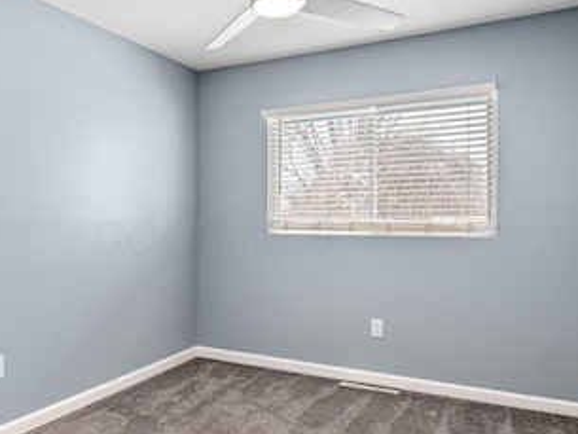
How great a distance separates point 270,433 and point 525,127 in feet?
7.70

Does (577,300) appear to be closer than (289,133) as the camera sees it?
Yes

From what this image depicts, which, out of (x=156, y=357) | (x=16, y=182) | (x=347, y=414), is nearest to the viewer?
(x=16, y=182)

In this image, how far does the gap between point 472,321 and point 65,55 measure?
9.78 ft

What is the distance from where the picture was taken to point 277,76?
3.98m

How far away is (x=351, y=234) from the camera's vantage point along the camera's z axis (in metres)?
3.75

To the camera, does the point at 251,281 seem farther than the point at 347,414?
Yes

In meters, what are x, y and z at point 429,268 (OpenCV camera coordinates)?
(0.88, 0.34, 3.56)

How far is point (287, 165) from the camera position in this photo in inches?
157

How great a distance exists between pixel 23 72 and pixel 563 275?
129 inches

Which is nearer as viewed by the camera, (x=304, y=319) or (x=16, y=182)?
(x=16, y=182)

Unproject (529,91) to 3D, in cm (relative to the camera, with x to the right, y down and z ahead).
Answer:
(140, -74, 338)

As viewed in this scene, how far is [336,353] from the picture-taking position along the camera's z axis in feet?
12.3

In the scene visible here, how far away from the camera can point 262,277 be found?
399cm

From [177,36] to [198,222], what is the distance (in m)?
1.47

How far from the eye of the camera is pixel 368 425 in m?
2.92

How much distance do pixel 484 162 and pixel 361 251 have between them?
953mm

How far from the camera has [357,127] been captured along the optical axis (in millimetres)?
3802

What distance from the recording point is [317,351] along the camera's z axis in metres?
3.81

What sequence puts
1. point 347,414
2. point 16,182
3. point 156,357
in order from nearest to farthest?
1. point 16,182
2. point 347,414
3. point 156,357

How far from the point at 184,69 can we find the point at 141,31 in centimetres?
79

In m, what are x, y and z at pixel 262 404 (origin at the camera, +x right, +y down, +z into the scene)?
(-0.18, 1.16, 3.15)

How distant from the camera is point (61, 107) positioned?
9.39 feet
